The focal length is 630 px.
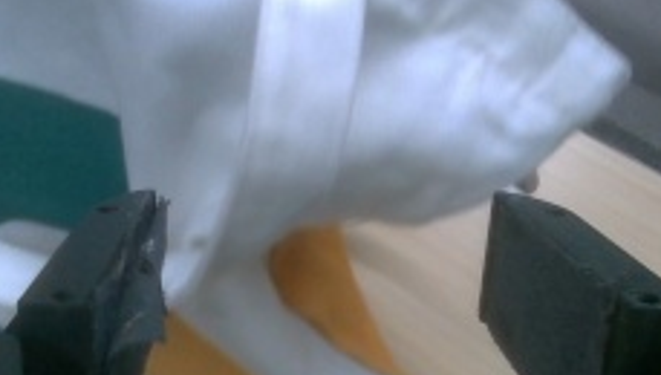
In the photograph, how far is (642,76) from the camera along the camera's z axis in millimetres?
1530

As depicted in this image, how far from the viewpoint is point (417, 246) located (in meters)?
0.388

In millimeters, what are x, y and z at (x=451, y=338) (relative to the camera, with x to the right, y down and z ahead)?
(65, 83, 353)

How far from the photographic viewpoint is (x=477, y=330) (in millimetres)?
360

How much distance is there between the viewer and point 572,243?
3.35 inches

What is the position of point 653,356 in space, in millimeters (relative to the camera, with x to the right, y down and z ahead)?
(35, 19, 73)

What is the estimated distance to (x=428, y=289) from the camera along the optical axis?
1.214 ft

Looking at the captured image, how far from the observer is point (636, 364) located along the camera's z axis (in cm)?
7.3

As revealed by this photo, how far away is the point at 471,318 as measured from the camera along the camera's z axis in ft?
1.193

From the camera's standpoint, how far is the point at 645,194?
456 millimetres

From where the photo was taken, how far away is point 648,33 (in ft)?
5.418
